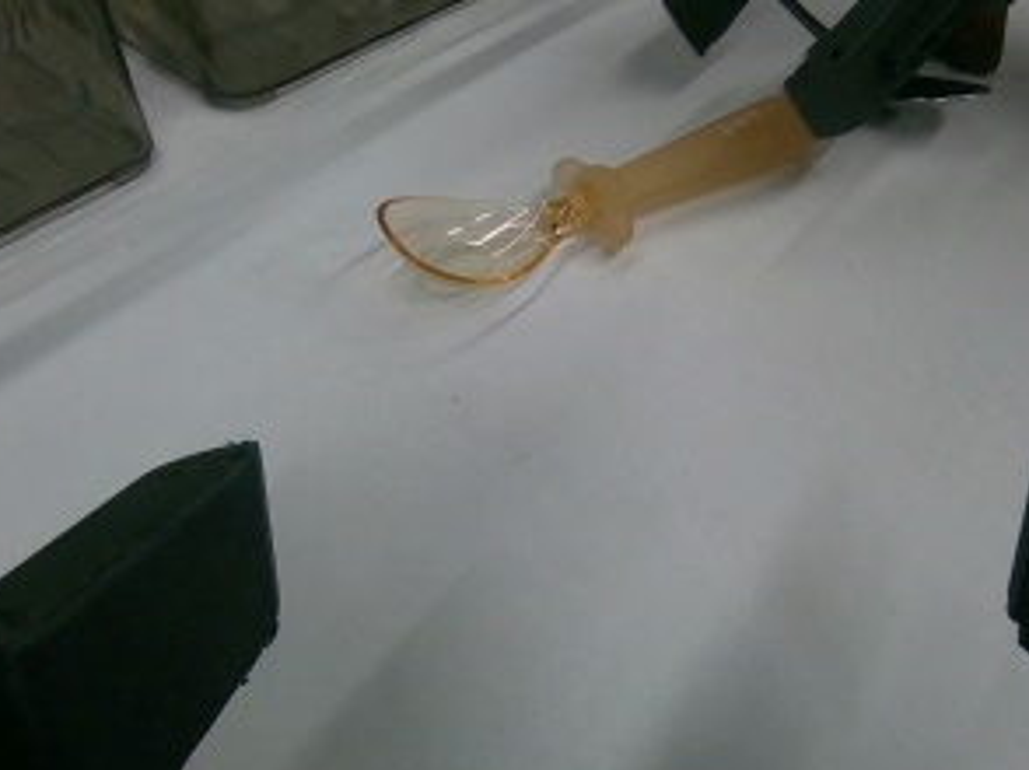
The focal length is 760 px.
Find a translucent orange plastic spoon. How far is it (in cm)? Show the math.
Position in the image: (477, 243)
Edge pixels: (594, 167), (617, 251)
Span in the image = sqrt((617 - 594)**2 + (251 - 167)**2) = 87 px
Physical span ~ 2.1 cm
Distance from the camera = focal length * physical span / span in the image = 760 * 2.1 / 87 = 18.3 cm
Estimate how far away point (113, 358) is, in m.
0.15
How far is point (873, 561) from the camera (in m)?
0.14
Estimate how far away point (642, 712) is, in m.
0.12
